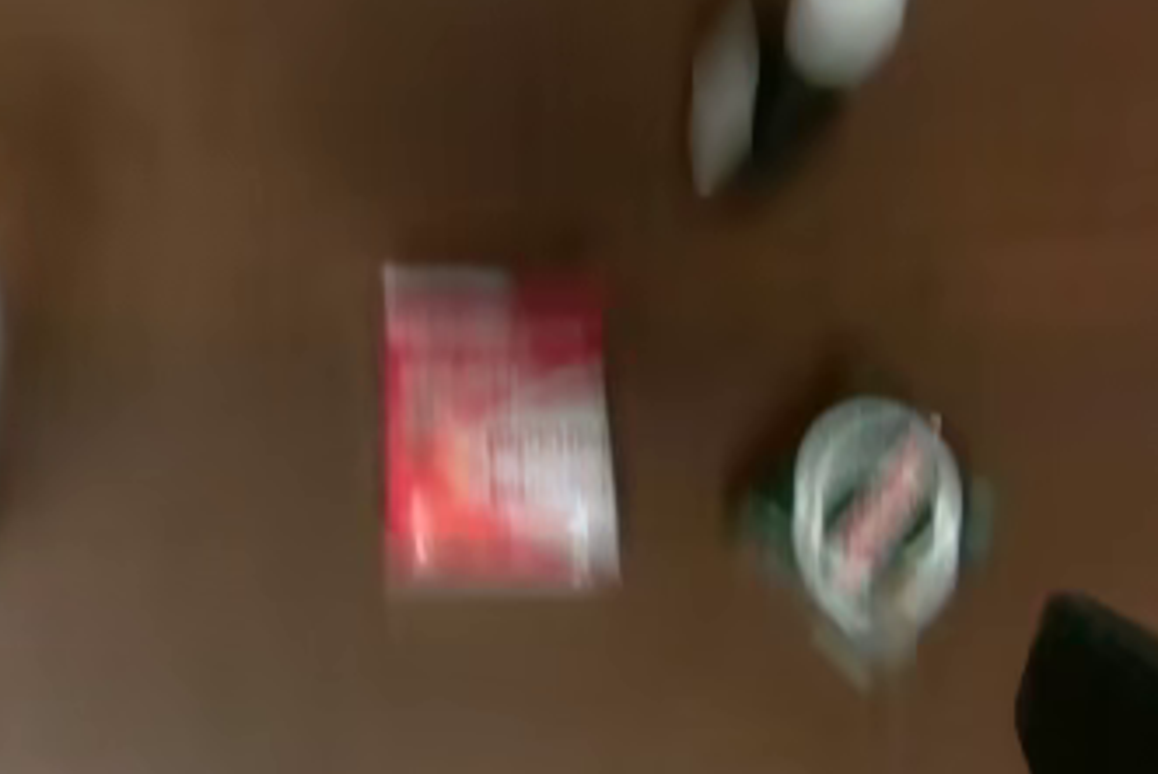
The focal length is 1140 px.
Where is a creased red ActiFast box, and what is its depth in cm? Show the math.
Position in the image: (495, 404)
Endpoints: (386, 427), (606, 427)
Apparent size = 606 - 386 = 220 px
Actual size ≈ 6.6 cm
Depth = focal length * actual size / apparent size = 1140 * 6.6 / 220 = 34.2 cm
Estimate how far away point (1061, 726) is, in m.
0.089
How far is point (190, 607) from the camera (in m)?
0.347
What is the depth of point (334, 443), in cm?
36.8
